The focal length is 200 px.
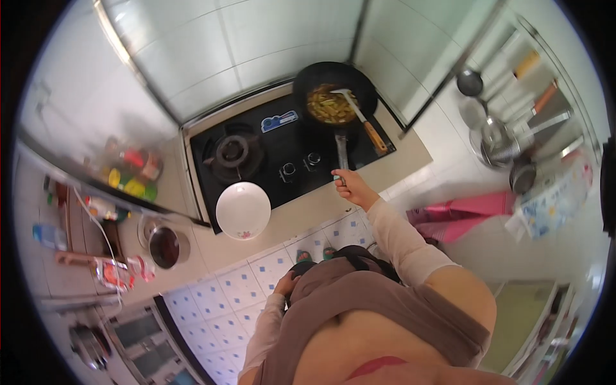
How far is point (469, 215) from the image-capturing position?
0.60 meters

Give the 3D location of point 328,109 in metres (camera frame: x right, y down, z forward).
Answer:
(0.048, -0.290, 0.661)

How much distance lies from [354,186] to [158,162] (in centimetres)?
72.9

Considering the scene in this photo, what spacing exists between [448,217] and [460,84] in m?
0.54

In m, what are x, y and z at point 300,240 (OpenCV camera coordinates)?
(-0.104, 0.351, 1.363)

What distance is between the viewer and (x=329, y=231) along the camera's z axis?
1.31m

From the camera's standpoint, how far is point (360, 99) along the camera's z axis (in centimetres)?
142.3

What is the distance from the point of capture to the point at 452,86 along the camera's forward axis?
435mm

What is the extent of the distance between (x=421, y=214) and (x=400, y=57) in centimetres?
75.8

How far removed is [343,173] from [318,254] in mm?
982

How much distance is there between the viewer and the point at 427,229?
0.80 m

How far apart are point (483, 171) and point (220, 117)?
1015 millimetres

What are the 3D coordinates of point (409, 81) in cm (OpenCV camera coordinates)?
(38.9, -45.2, 66.1)

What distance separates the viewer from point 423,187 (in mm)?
885

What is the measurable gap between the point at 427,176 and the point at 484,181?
0.31 m

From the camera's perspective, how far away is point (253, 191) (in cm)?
58.2

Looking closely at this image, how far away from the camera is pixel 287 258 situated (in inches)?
53.09

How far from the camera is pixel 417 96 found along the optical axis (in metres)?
0.66
